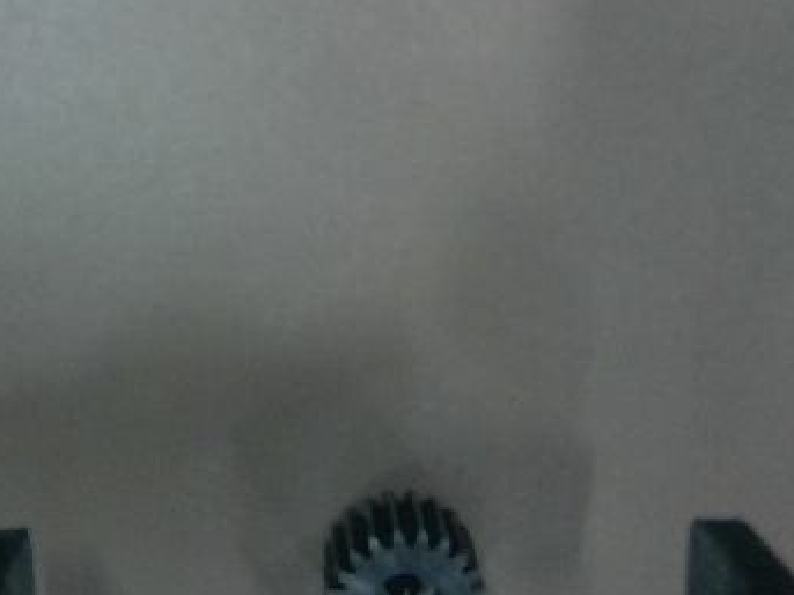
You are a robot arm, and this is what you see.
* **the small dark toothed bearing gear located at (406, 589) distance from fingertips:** 0.012 meters
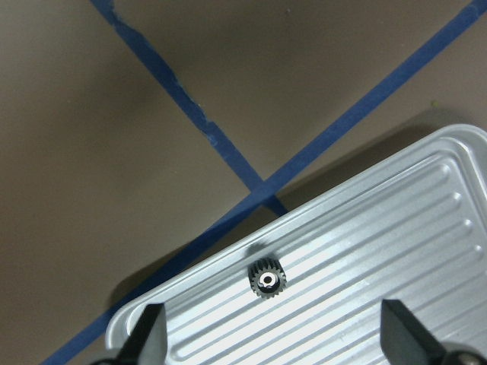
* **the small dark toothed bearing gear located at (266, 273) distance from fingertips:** 0.050 meters
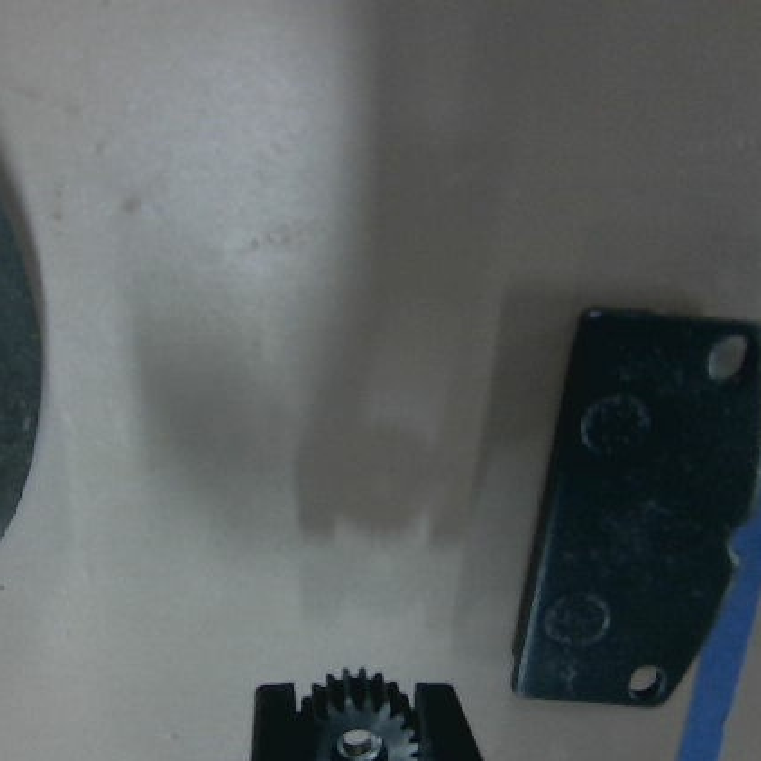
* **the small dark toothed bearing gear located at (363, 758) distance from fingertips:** 0.006 meters
